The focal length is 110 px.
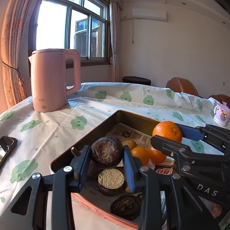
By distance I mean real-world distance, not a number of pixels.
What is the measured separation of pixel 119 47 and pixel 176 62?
1382 millimetres

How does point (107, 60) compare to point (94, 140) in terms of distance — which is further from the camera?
point (107, 60)

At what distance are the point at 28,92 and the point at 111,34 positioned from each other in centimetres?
198.2

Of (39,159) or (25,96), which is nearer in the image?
(39,159)

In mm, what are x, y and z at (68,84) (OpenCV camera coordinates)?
(-596, -414, 1282)

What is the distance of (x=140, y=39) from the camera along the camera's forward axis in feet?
6.631

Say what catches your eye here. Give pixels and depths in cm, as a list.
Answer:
- patterned tablecloth (91, 109): 34.3 cm
- open tin tray (80, 141): 15.3 cm
- pink kettle (52, 79): 29.5 cm
- large orange (166, 130): 12.9 cm

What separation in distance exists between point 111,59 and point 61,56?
2136mm

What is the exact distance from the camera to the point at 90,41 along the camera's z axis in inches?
59.29

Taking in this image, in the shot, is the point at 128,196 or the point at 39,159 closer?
the point at 128,196

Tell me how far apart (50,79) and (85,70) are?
4.643ft

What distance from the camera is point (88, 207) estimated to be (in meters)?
0.091

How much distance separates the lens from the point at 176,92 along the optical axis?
455 mm

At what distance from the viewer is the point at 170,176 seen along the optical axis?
6.9cm

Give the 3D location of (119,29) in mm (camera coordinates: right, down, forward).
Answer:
(145, -1943, 1902)

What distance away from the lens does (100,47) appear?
1.963 metres

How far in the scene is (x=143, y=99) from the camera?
0.418 meters

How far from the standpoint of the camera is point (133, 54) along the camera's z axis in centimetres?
224.4
